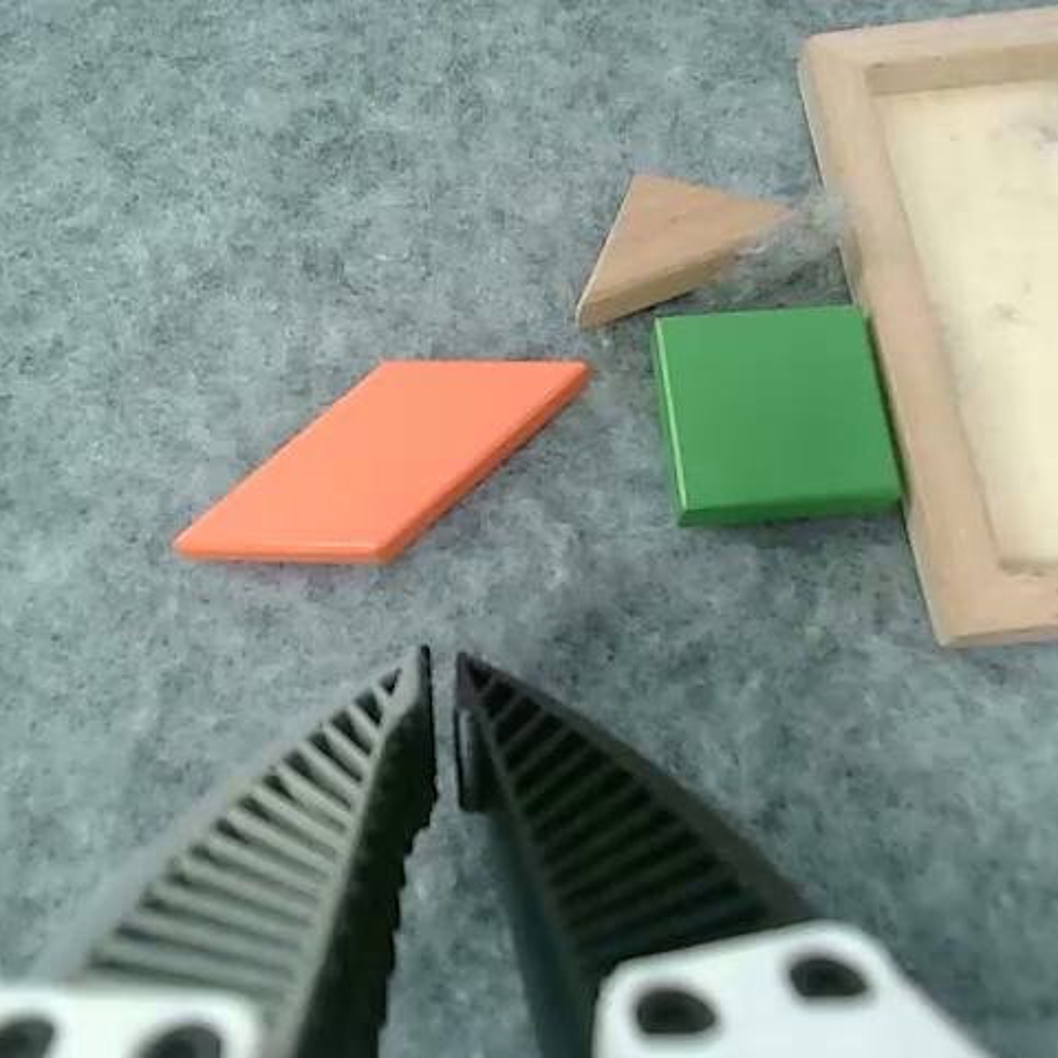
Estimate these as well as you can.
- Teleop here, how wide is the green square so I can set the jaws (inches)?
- about 1.3in
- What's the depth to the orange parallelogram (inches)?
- about 6.2in
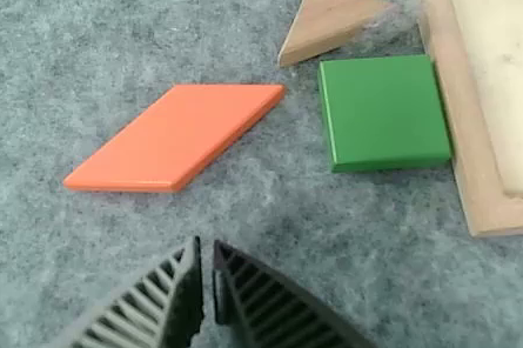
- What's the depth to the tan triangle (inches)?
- about 6.8in
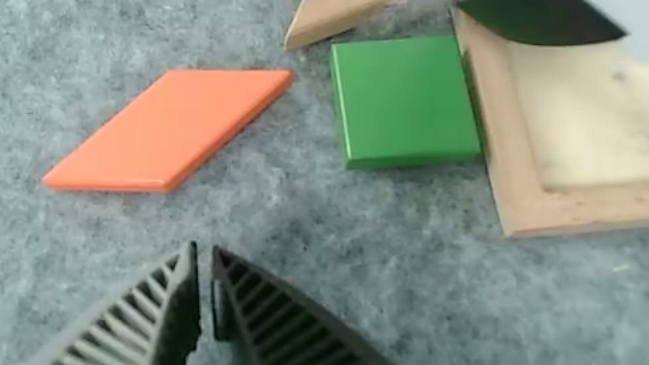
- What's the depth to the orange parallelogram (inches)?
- about 6.2in
